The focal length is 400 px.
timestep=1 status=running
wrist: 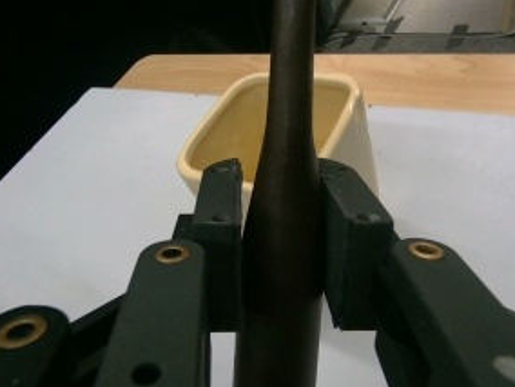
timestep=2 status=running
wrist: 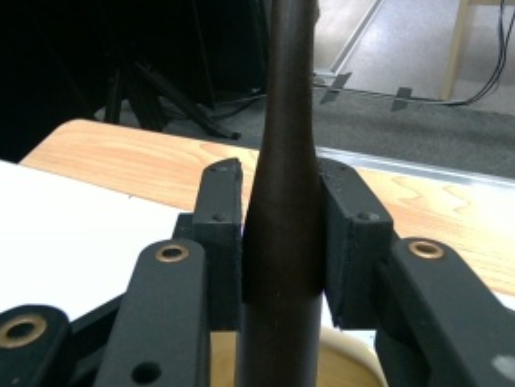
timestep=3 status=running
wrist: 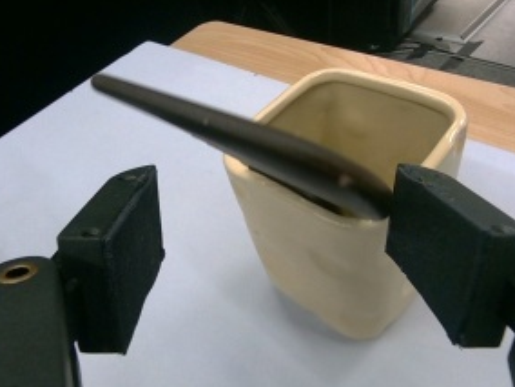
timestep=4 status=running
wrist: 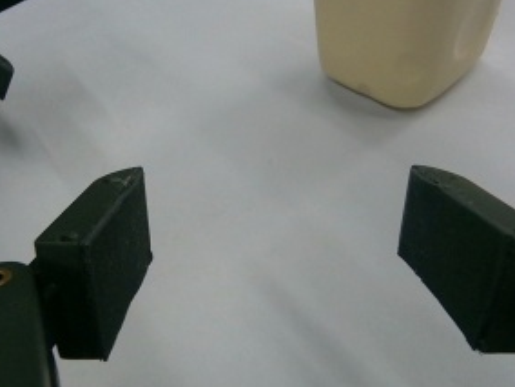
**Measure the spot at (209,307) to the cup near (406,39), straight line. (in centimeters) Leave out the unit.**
16.2

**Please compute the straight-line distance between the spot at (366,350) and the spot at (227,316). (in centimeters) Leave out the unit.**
6.2

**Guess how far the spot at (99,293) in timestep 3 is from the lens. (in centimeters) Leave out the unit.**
7.2

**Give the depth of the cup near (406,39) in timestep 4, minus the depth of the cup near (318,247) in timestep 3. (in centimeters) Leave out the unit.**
4.1

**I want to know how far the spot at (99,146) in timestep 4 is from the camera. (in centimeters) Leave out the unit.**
26.8

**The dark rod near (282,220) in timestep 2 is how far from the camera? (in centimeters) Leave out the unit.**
8.8

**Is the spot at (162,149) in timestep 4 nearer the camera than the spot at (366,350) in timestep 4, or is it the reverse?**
spot at (366,350) in timestep 4

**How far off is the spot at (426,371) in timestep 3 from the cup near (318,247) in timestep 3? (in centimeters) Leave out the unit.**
10.4

